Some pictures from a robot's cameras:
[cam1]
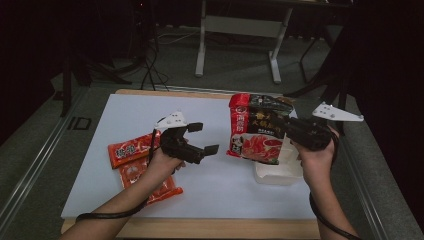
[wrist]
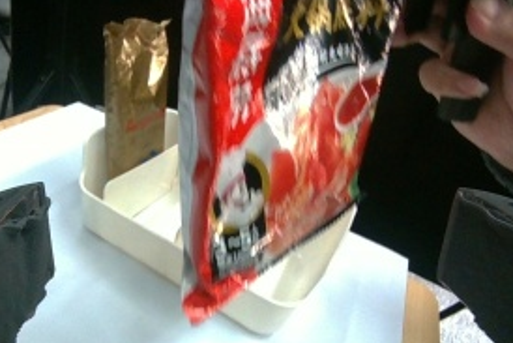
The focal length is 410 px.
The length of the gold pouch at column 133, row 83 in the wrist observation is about 135 millimeters.
